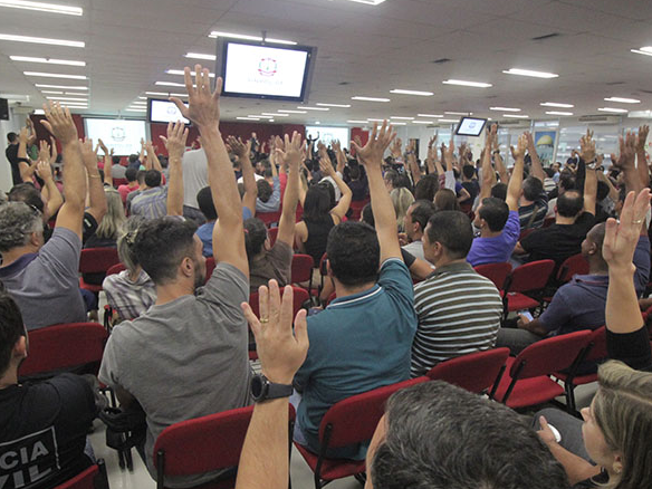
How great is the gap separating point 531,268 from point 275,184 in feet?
14.6

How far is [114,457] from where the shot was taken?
8.40 feet

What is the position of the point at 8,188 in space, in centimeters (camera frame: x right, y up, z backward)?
(-1025, 179, -1457)

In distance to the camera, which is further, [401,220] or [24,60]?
[24,60]

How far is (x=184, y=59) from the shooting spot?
876 cm

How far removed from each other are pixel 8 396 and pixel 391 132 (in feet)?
7.91

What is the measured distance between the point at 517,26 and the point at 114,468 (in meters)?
6.62

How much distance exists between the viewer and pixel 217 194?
2.02 meters

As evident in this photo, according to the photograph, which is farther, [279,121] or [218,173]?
[279,121]

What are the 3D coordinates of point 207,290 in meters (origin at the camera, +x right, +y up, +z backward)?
(-0.48, -0.19, -1.81)

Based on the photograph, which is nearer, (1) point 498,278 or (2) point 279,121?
(1) point 498,278

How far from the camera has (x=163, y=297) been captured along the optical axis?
1853mm

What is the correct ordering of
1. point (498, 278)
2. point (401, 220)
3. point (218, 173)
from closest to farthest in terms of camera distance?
point (218, 173), point (498, 278), point (401, 220)

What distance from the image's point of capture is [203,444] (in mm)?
1527

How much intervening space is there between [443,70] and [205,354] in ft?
30.5

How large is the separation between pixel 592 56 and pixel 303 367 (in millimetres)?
8379

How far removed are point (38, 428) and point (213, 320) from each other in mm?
658

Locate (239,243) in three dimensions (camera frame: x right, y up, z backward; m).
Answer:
(-0.38, 0.00, -1.98)

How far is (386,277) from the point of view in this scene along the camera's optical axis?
209 centimetres

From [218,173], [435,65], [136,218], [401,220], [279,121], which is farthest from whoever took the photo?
[279,121]

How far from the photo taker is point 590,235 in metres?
2.71

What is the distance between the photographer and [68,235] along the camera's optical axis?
236 cm

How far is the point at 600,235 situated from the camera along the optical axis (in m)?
2.65
